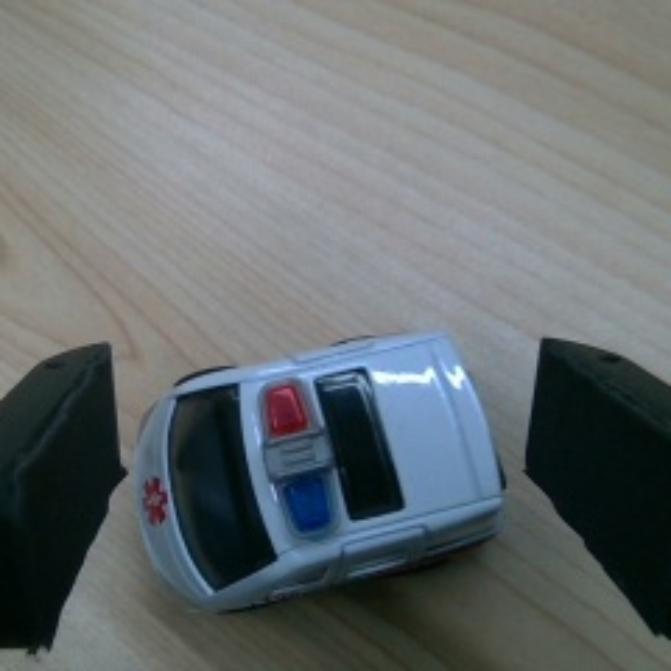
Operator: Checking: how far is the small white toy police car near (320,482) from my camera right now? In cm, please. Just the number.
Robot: 9.5
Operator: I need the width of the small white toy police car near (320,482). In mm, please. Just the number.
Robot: 37
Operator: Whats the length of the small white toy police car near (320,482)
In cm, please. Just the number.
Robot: 5.6
